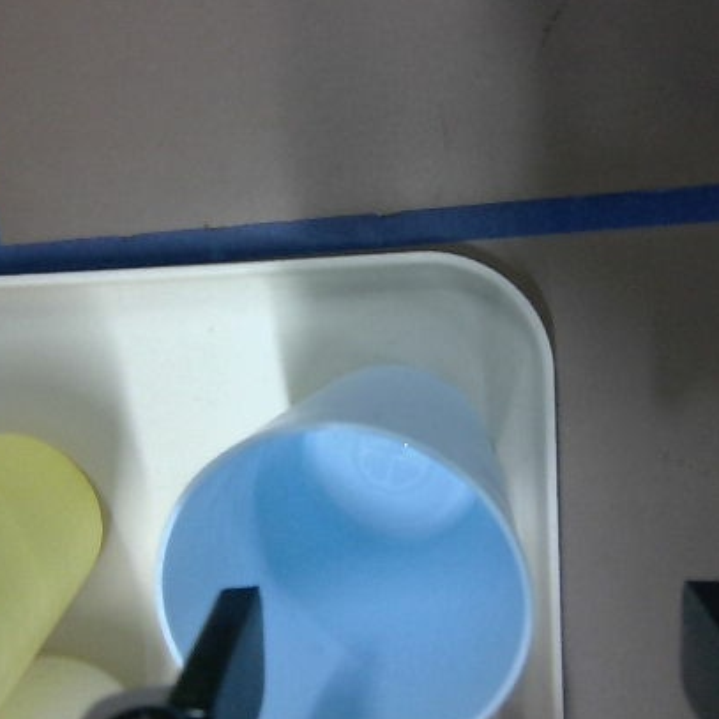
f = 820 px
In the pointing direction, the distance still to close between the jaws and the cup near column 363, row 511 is 0.09 m.
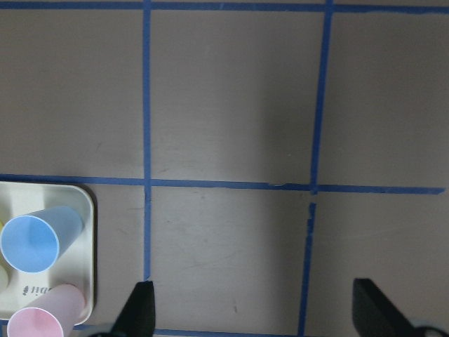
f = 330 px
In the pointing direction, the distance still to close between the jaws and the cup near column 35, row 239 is 0.29 m.
